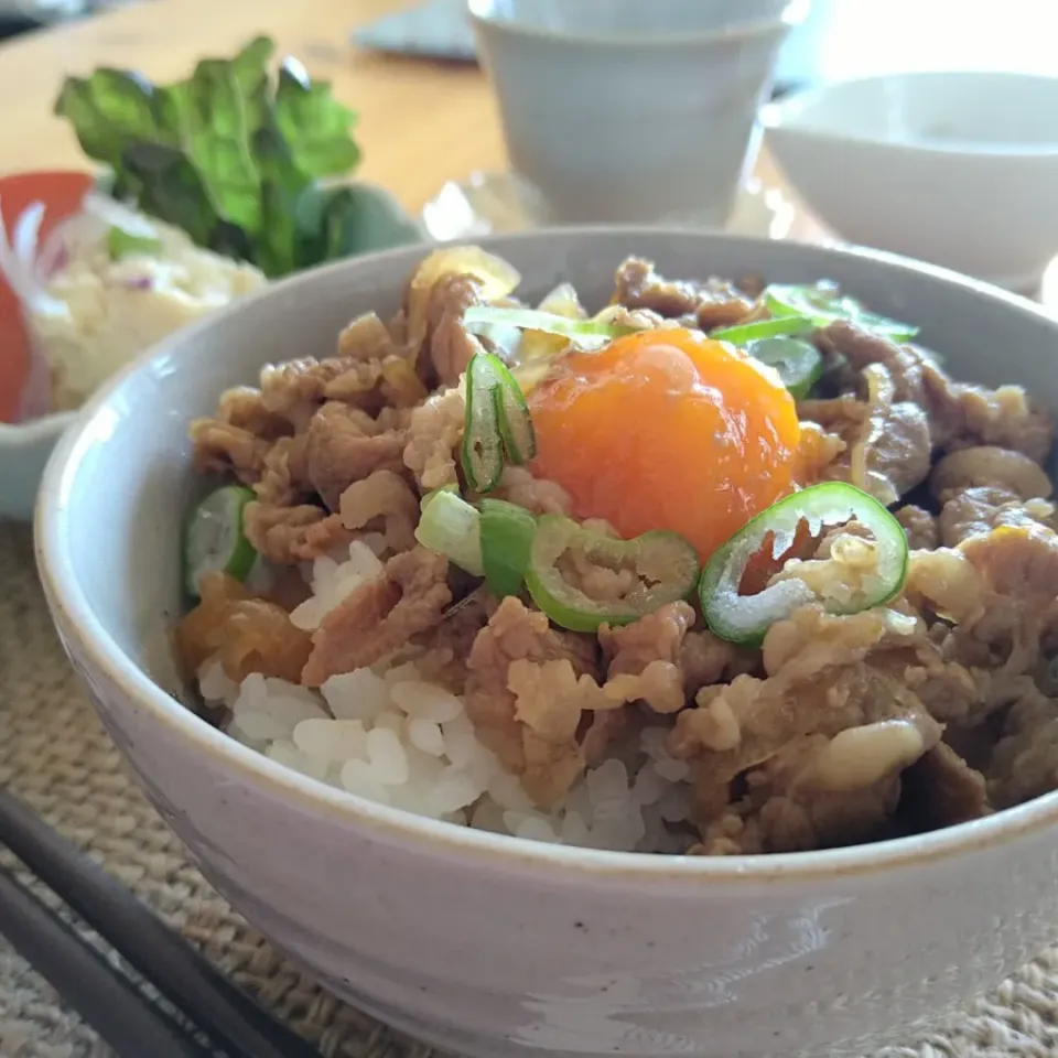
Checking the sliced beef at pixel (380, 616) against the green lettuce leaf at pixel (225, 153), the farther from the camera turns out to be the green lettuce leaf.
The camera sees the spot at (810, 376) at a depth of 0.326 m.
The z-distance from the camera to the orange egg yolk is 0.293 m.
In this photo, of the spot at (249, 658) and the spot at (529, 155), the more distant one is the spot at (529, 155).
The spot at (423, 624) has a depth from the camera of 0.282 m.
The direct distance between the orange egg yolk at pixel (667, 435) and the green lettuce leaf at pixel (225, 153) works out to 0.235 m.
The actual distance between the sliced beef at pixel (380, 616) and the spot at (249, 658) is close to 0.027 m.
